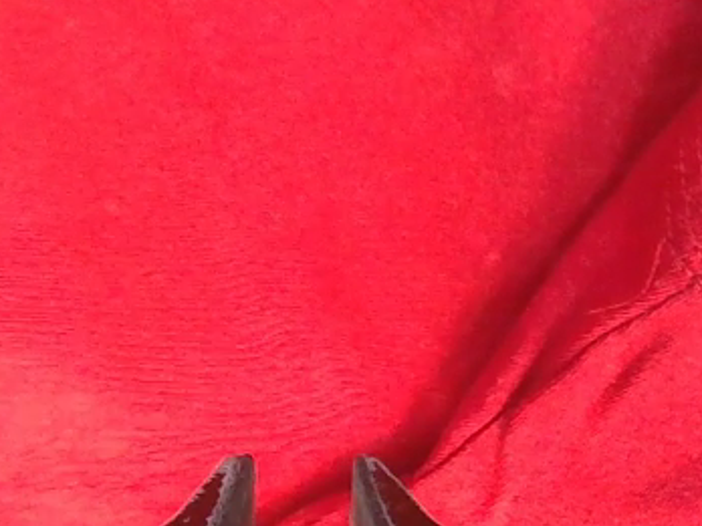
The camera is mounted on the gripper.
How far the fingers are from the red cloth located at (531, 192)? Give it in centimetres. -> 6.9 cm
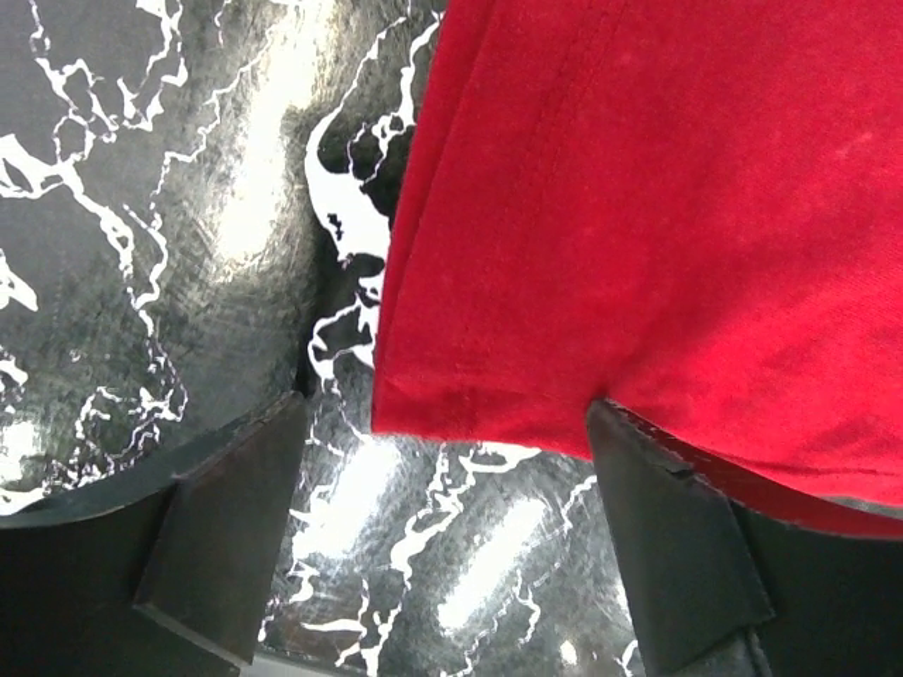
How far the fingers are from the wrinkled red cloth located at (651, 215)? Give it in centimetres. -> 7.2 cm
